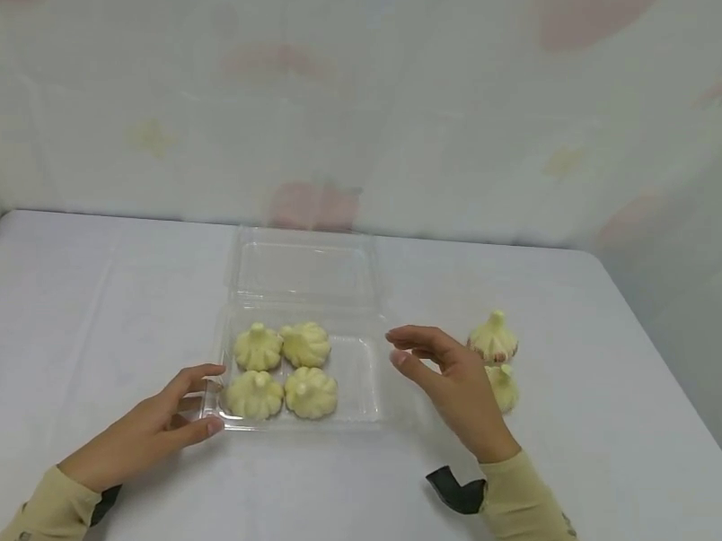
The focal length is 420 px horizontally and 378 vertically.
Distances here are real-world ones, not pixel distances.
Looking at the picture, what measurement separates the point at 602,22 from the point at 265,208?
49.6 centimetres

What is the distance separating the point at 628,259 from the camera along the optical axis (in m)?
0.815

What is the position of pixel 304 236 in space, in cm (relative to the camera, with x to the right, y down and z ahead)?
(-9.7, -6.5, 71.3)

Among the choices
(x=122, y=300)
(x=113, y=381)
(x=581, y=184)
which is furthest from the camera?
(x=581, y=184)

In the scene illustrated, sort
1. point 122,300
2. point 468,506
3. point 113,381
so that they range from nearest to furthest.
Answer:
1. point 468,506
2. point 113,381
3. point 122,300

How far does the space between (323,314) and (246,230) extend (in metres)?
0.208

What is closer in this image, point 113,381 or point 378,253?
point 113,381

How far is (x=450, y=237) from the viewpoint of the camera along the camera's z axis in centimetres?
77.9

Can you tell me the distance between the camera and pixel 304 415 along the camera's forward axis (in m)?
0.484

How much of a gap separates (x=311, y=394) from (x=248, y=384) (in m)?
0.068

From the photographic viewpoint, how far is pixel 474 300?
26.85 inches

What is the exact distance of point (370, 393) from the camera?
0.539 meters

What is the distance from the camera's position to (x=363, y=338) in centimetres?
58.7

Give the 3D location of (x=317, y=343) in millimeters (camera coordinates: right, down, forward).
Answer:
(-53, 98, 513)

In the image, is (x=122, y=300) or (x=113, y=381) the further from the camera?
(x=122, y=300)

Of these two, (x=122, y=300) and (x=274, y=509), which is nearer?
(x=274, y=509)

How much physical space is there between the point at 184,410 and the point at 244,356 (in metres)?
0.092

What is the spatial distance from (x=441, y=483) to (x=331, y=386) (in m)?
0.149

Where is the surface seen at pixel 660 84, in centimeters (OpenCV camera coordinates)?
(38.6, -27.0, 59.0)

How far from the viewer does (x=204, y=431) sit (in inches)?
15.70

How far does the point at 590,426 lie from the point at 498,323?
6.66 inches

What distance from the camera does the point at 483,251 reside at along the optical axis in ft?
2.580

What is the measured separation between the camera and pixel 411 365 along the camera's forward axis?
429 mm
